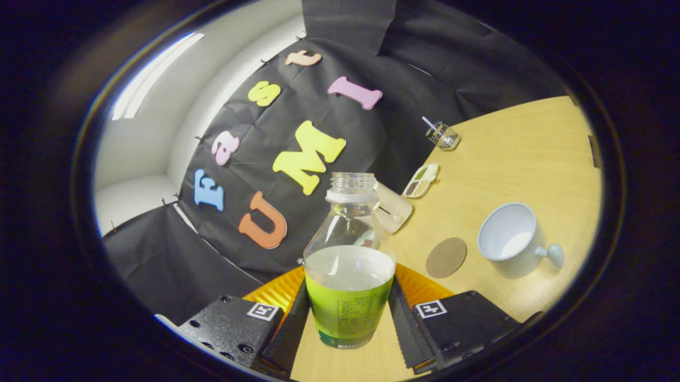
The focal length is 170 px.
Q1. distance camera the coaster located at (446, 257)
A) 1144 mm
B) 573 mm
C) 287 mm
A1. C

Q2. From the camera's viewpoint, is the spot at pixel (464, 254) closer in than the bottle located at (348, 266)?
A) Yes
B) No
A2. B

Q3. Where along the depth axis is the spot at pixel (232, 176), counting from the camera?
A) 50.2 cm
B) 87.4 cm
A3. B

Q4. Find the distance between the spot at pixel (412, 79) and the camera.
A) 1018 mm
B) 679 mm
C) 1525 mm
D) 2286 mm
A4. B

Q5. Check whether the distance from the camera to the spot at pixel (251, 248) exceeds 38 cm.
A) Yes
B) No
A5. A

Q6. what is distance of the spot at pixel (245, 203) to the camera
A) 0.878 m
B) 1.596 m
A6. A

